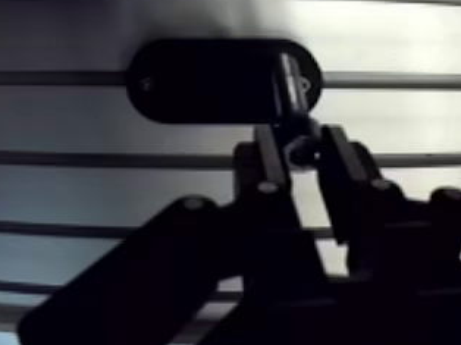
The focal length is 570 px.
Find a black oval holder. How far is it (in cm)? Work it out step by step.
Position in the image: (197, 81)
Endpoints: (125, 81), (322, 81)
Apparent span = 322 - 125 = 197 px
Real span ≈ 10.4 cm
Distance = focal length · real span / apparent span = 570 · 10.4 / 197 = 30.1 cm
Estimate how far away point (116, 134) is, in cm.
31.7
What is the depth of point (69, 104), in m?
0.31
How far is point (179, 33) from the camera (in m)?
0.30
